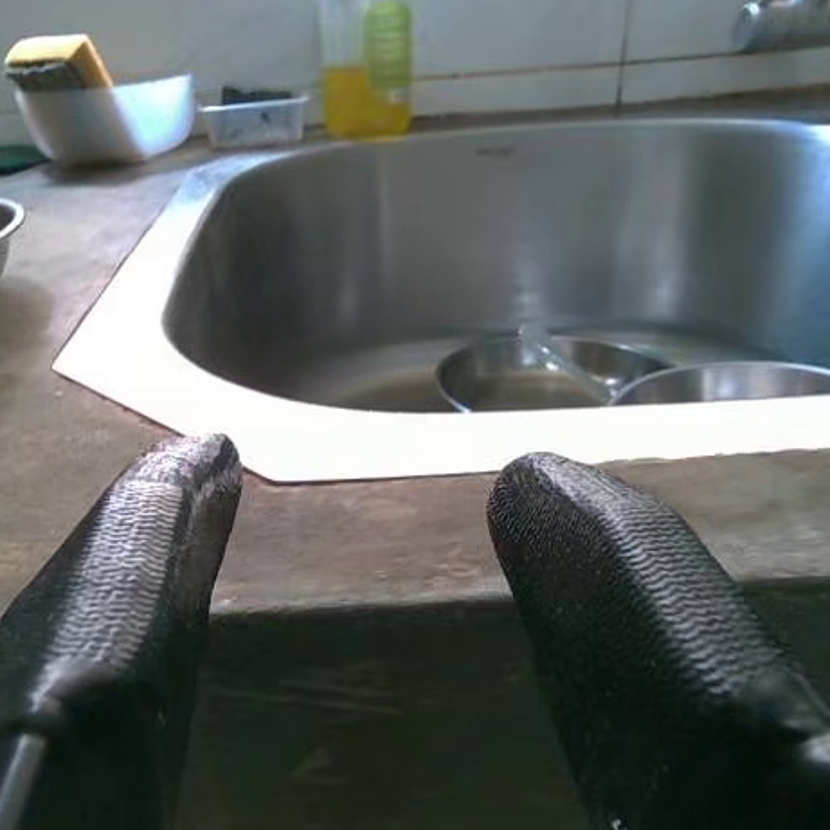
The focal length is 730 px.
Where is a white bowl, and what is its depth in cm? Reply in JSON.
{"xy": [128, 123], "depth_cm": 52.4}
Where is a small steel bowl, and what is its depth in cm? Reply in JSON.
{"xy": [726, 380], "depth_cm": 43.2}
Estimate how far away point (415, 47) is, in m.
0.61
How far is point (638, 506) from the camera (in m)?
0.08
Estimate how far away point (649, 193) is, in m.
0.58
